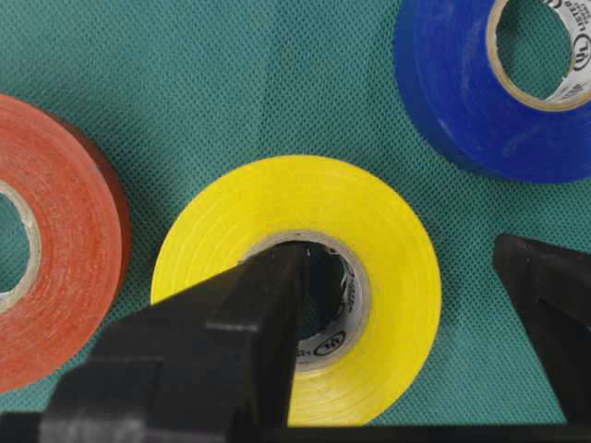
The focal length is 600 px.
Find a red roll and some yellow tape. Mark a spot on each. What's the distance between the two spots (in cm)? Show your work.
Red roll: at (62, 186), depth ≈ 14.4 cm
Yellow tape: at (270, 197), depth ≈ 14.9 cm
Difference across the image ≈ 5.0 cm
Depth difference = 14.9 − 14.4 = 0.5 cm
Straight-line distance = √(difference across the image² + depth difference²) = √(5.0² + 0.5²) = 5.0 cm
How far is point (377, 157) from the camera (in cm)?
17.0
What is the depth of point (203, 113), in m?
0.163
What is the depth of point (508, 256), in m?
0.154
